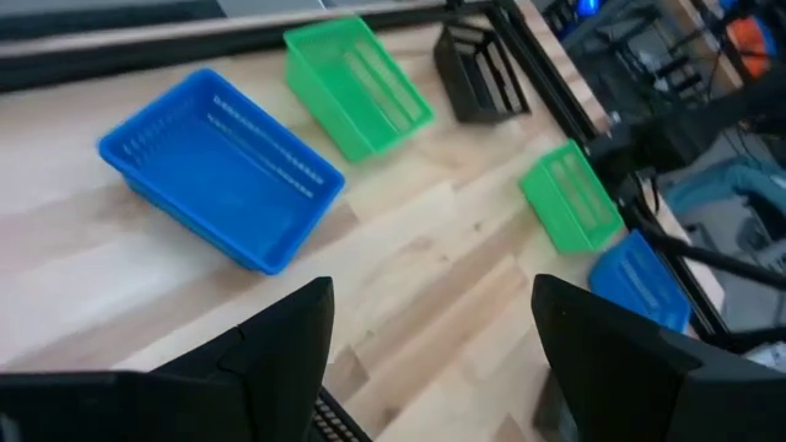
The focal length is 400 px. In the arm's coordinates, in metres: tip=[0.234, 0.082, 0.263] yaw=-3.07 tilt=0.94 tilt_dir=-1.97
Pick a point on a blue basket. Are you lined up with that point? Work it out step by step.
Blue basket: pixel (203, 152)
Spot straight below the gripper: (231, 374)
Offset right in the image ≈ -0.060 m
Offset up in the image ≈ 0.191 m
Image right, in the arm's axes = (cos(yaw), sin(yaw)) = (cos(-3.07), sin(-3.07)) = (-0.997, -0.072)
Image up, in the arm's axes = (-sin(yaw), cos(yaw)) = (0.072, -0.997)
Move = offset right × image right + offset up × image up = -0.060 × (-0.997, -0.072) + 0.191 × (0.072, -0.997) = (0.074, -0.186) m
Target = tip + move = (0.234, 0.082) + (0.074, -0.186) = (0.308, -0.104) m
Distance to move = √(0.074² + (-0.186)²) = 0.200 m
Lined up (within 0.02 m)? 0.200 ≥ 0.02, so no
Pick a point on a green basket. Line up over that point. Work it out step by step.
Green basket: pixel (348, 80)
Spot straight below the gripper: (231, 374)
Offset right in the image ≈ 0.076 m
Offset up in the image ≈ 0.349 m
Image right, in the arm's axes = (cos(yaw), sin(yaw)) = (cos(-3.07), sin(-3.07)) = (-0.997, -0.072)
Image up, in the arm's axes = (-sin(yaw), cos(yaw)) = (0.072, -0.997)
Move = offset right × image right + offset up × image up = 0.076 × (-0.997, -0.072) + 0.349 × (0.072, -0.997) = (-0.051, -0.353) m
Target = tip + move = (0.234, 0.082) + (-0.051, -0.353) = (0.183, -0.271) m
Distance to move = √((-0.051)² + (-0.353)²) = 0.357 m
Lined up before moving (within 0.02 m)? 0.357 ≥ 0.02, so no
